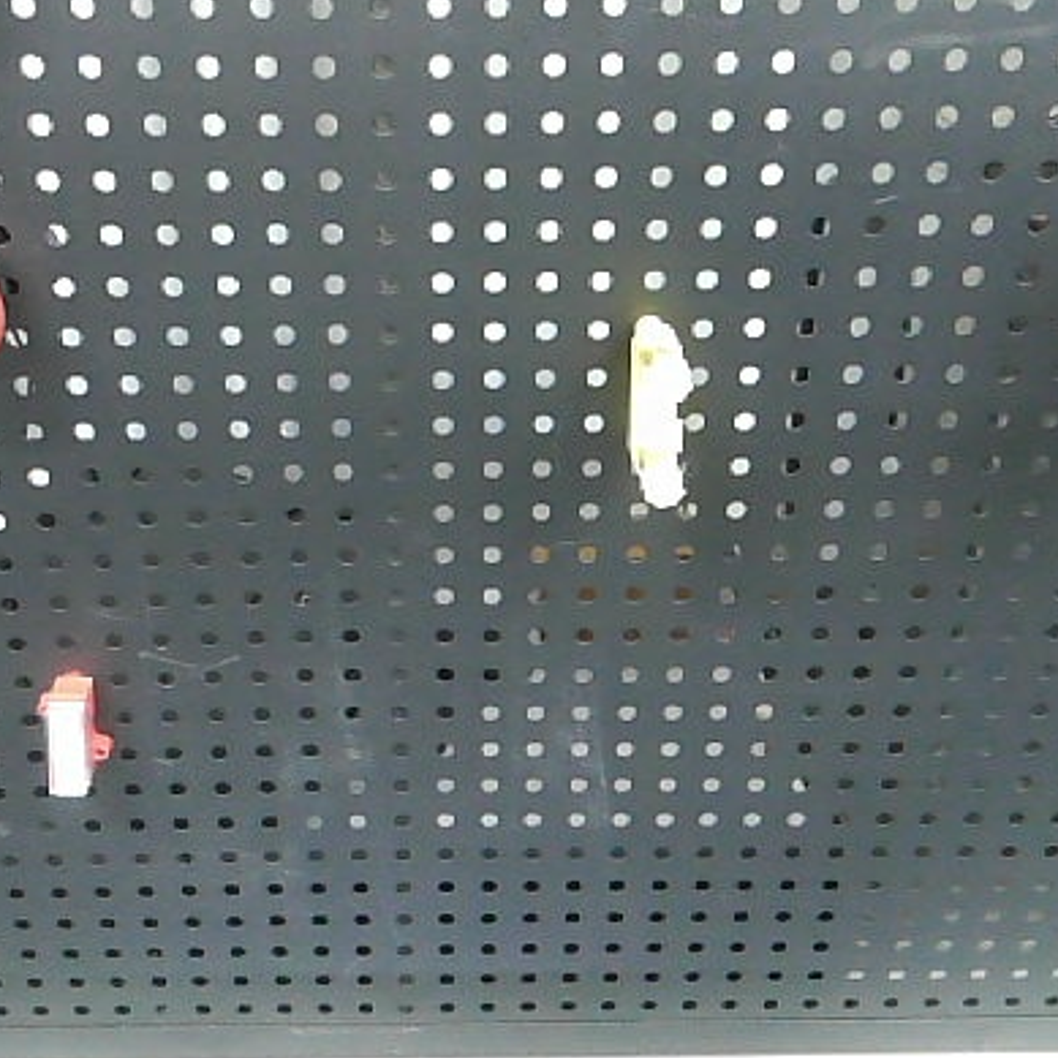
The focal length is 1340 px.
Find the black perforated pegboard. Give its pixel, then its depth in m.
(216, 436), 0.416 m
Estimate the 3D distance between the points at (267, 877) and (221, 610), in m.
0.12
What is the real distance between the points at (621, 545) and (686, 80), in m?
0.15
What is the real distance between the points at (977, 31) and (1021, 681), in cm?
22.2
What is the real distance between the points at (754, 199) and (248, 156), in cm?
14.5
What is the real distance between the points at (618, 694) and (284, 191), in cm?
20.4
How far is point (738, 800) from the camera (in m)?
0.48
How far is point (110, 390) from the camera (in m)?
0.41
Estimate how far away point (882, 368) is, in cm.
41.2
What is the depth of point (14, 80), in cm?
36.8
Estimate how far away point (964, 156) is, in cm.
38.5
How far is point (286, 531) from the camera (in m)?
0.43
